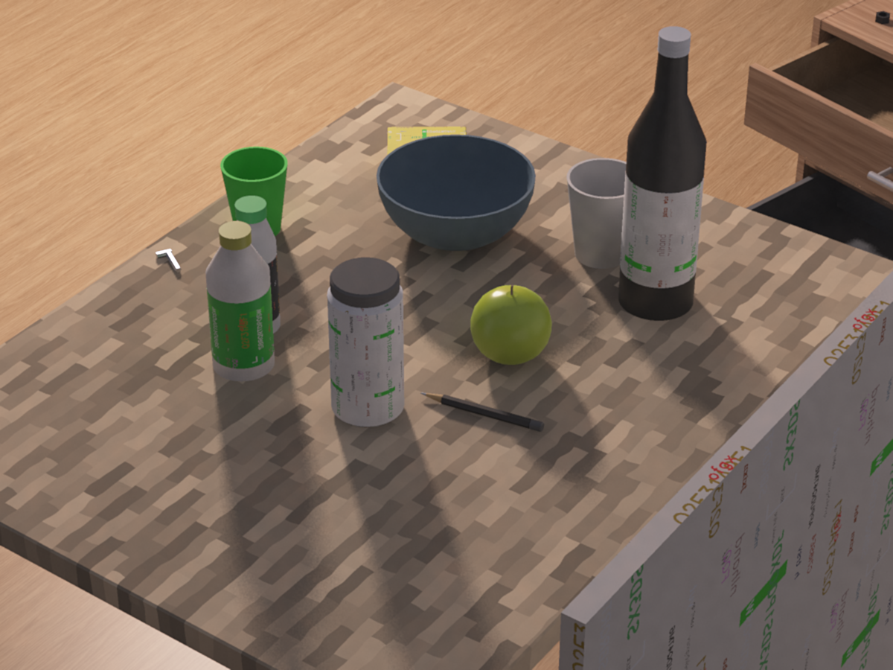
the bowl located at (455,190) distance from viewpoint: 2.3m.
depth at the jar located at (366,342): 2.0m.
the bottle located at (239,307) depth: 2.0m.
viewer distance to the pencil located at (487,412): 2.0m.
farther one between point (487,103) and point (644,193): Point (487,103).
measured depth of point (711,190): 3.7m.
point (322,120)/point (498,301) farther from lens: Point (322,120).
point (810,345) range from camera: 2.1m.
